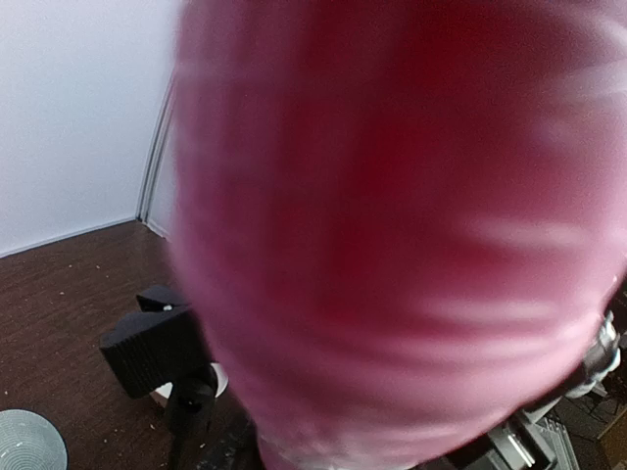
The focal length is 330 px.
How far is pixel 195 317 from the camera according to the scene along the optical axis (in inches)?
4.65

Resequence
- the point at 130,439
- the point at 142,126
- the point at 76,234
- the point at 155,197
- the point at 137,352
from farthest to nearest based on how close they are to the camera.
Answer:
the point at 155,197 → the point at 142,126 → the point at 76,234 → the point at 130,439 → the point at 137,352

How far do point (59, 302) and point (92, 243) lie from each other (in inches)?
8.43

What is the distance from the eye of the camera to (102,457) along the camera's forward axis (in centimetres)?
26.8

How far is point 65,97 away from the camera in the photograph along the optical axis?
1.509 feet

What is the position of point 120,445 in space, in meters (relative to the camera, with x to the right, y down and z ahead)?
(-0.241, 0.240, 0.296)

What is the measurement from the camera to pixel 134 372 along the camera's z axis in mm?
104

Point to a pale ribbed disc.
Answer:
[29, 442]

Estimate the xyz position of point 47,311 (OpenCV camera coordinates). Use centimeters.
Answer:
(-44.4, 10.8, 39.9)

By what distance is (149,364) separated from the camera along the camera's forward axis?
0.107 m

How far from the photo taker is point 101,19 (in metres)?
0.437

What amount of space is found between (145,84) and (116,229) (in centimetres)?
35.5

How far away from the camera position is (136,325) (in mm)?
110

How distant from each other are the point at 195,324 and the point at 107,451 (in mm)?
333

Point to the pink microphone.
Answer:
(392, 215)

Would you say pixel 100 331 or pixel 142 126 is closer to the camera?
pixel 100 331

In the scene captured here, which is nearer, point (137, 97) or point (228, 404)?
point (228, 404)

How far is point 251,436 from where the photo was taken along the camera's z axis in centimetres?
7.2

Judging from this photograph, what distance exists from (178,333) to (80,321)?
462 millimetres
